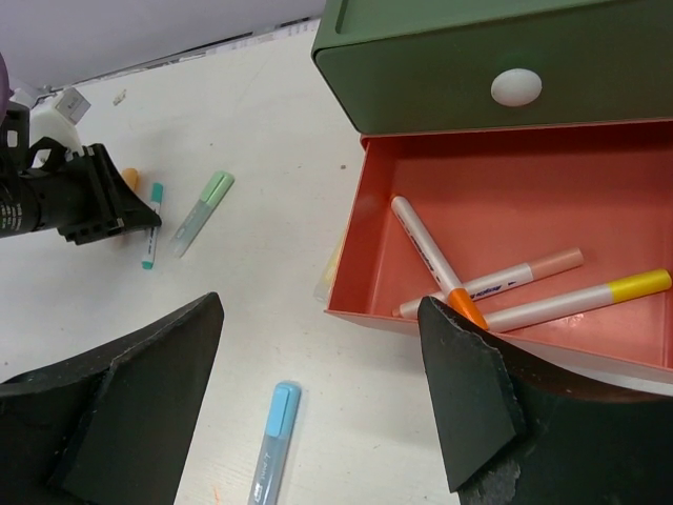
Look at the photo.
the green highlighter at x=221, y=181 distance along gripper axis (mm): 301
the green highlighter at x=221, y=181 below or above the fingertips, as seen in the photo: above
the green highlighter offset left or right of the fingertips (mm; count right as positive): -134
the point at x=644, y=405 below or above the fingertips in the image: below
